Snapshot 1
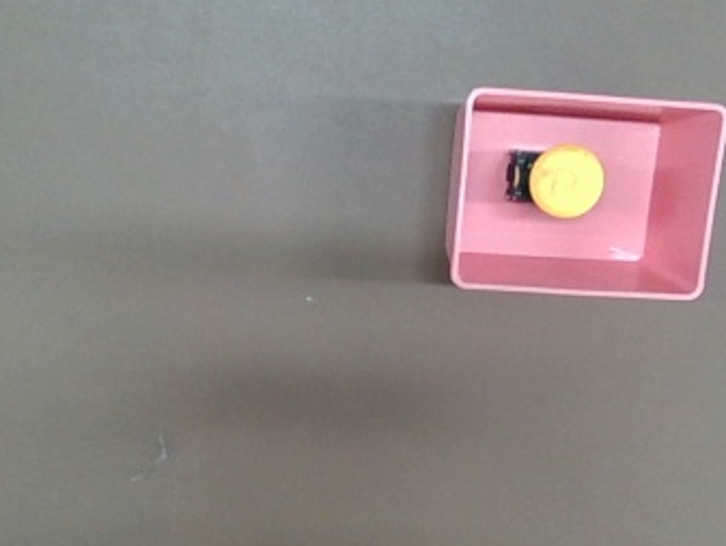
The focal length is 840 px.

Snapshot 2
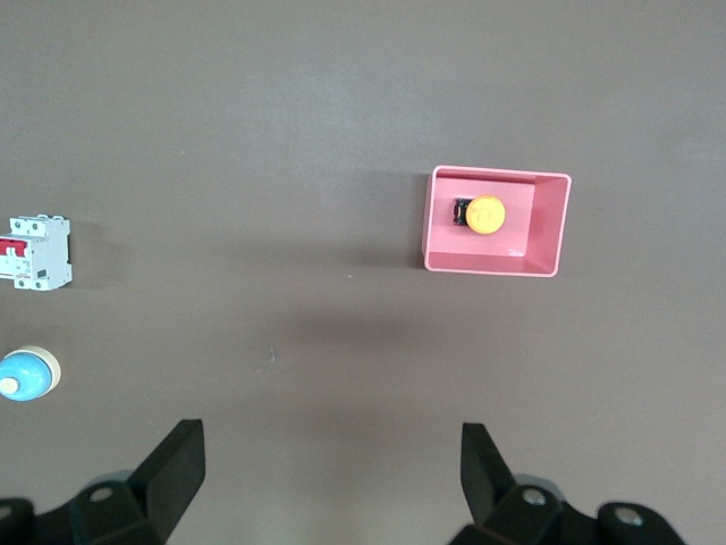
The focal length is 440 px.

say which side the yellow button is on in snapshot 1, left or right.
right

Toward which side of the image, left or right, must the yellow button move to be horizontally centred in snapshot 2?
left

